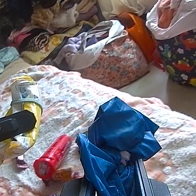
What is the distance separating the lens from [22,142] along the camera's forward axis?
0.520 ft

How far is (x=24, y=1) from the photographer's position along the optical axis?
1.56m

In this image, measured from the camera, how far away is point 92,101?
0.43m

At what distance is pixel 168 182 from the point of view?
0.23 m

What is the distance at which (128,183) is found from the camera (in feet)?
0.33

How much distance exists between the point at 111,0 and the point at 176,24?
2.904 feet

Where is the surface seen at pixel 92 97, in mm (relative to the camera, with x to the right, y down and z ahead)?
(-13, 0, 450)

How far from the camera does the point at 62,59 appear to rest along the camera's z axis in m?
1.54

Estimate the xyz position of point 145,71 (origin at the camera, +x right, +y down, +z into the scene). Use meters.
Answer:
(0.365, -0.206, 1.553)

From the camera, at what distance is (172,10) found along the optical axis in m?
0.98

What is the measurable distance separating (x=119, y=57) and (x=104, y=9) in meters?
0.62

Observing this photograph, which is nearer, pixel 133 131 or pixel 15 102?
pixel 133 131

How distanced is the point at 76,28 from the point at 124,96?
150.2cm

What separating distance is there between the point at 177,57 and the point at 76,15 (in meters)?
1.00

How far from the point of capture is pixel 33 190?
288 mm

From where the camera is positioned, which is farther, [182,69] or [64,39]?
[64,39]

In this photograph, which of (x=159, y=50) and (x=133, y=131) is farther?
(x=159, y=50)
